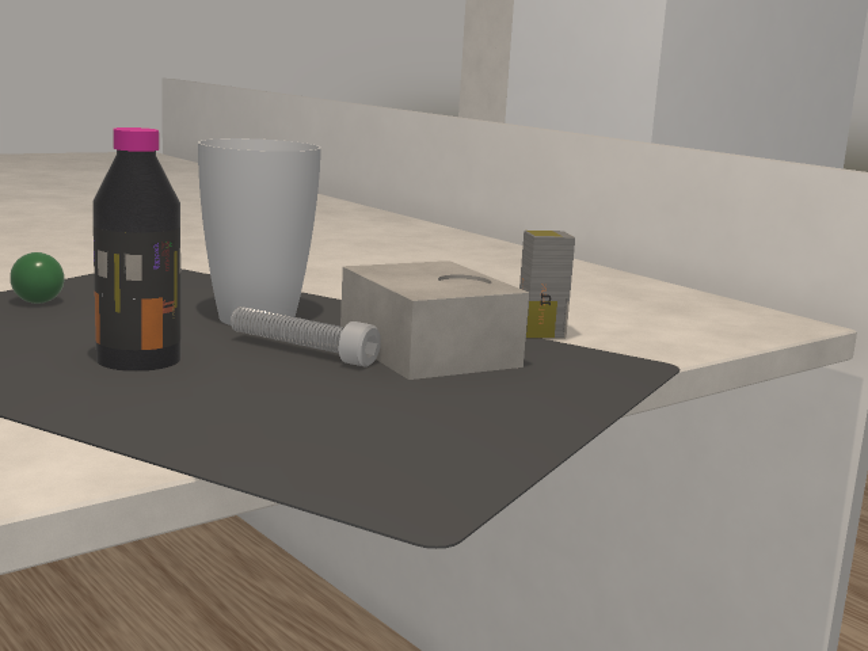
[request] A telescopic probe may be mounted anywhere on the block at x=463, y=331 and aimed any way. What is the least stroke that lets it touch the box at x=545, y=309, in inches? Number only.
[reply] 1.9
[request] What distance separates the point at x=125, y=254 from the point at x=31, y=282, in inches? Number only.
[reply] 7.9
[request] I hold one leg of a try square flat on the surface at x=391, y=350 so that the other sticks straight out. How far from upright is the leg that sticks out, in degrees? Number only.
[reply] 90
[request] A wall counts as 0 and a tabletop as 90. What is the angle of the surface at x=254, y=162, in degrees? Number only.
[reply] 1
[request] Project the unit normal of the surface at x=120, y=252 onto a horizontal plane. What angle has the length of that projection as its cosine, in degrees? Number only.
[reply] 0
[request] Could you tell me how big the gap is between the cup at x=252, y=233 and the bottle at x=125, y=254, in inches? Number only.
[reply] 2.7
